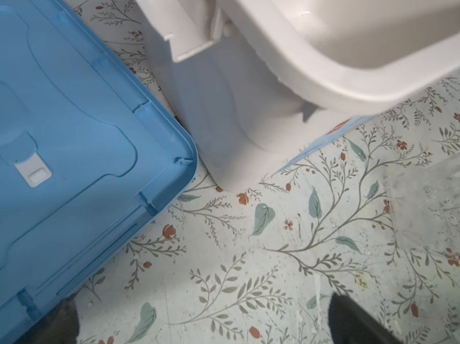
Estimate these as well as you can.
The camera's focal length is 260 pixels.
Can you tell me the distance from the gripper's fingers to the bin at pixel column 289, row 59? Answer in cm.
approx. 8.9 centimeters

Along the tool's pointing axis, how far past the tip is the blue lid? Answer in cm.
approx. 14.2 centimeters

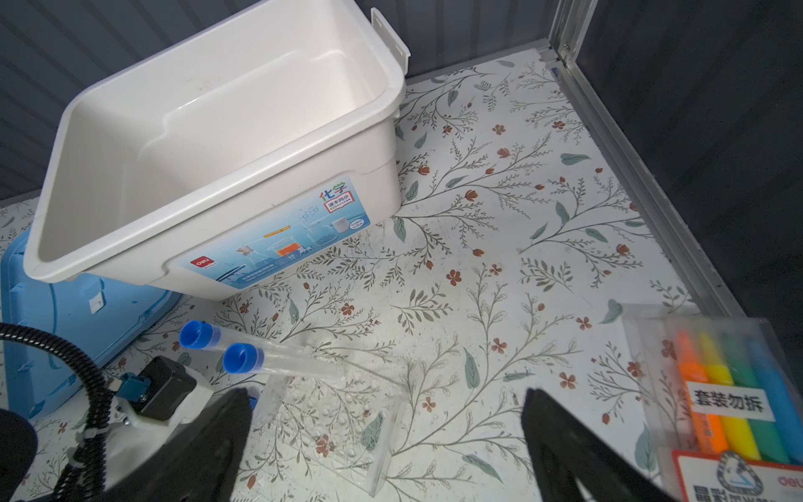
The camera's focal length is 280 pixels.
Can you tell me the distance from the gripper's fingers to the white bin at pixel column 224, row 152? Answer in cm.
approx. 43.1 centimeters

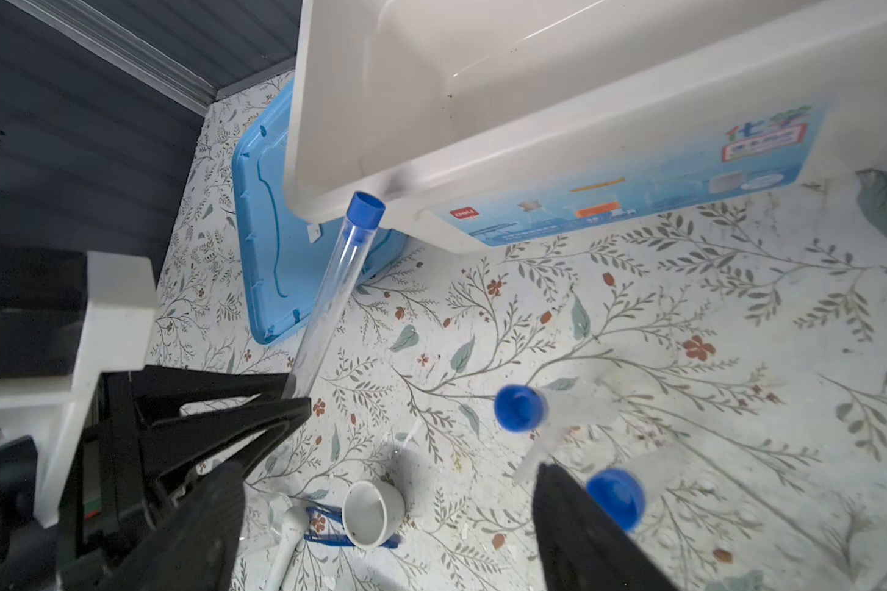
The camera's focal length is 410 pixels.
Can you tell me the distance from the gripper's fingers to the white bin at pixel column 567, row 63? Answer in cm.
approx. 35.9 centimeters

